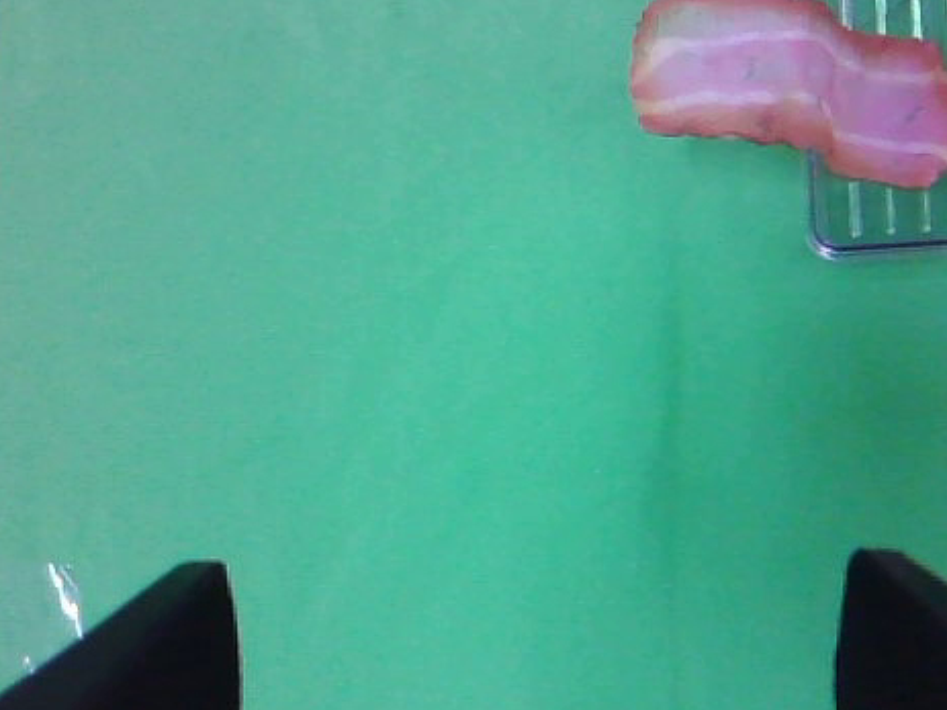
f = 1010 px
Prompt: Which horizontal and vertical shift centers the end effector on the bacon (mm)?
Response: 68mm to the right, then 48mm up

Prompt: Can you tell how far the bacon is from the camera (mm)?
Response: 288mm

